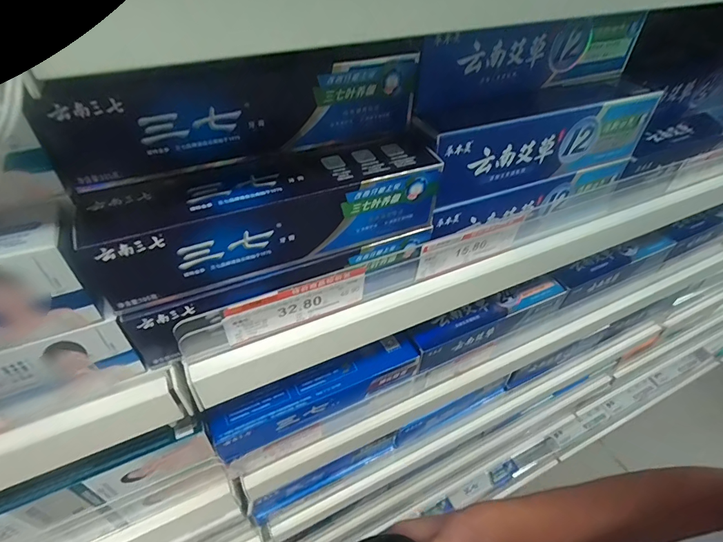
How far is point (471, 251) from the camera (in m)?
0.331
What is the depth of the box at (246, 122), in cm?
24.1
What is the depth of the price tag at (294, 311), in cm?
28.2
